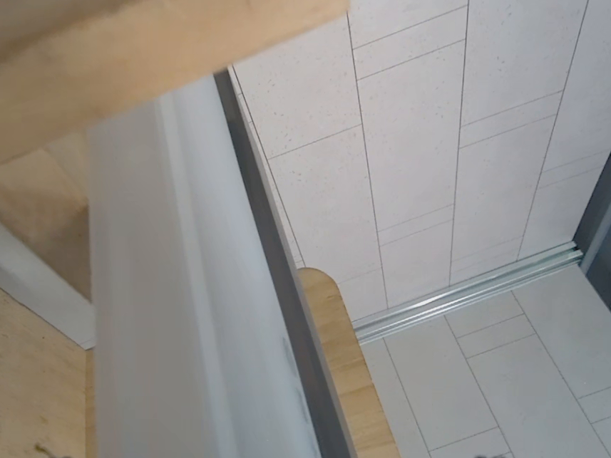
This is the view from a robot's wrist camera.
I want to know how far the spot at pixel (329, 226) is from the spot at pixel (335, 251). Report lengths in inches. 2.3 in
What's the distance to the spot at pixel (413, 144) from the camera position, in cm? 59.6 cm
